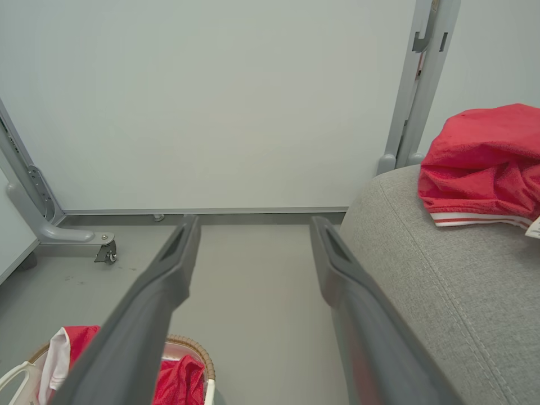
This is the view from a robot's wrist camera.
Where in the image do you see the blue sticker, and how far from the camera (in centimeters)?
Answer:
I can't spot any blue sticker.
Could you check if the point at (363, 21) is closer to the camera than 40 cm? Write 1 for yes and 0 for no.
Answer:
0
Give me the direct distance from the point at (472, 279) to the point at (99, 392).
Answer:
30.2 cm
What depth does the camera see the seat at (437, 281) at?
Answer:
27.6 cm
